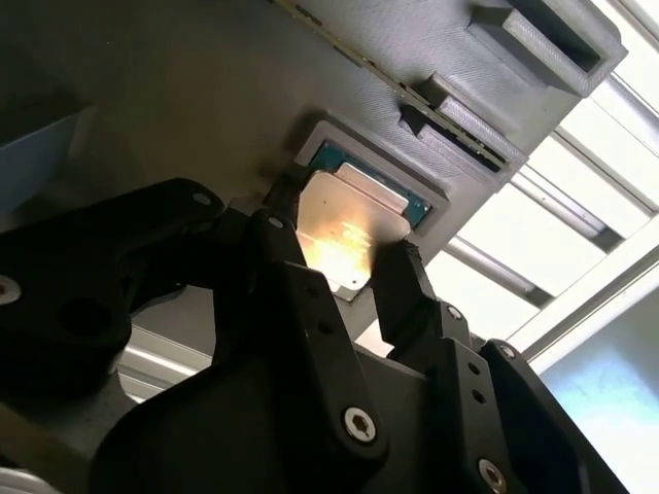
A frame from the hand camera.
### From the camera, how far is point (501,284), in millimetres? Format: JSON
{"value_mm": 195}

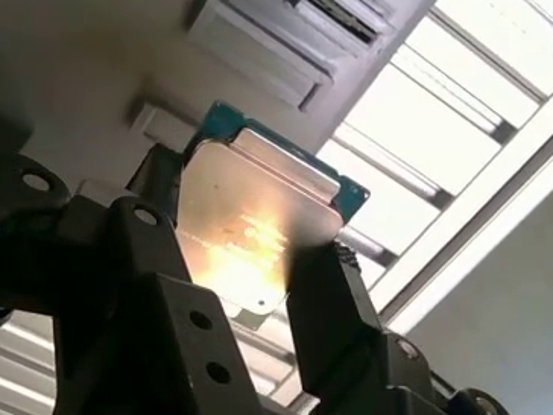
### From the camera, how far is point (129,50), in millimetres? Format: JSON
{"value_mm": 237}

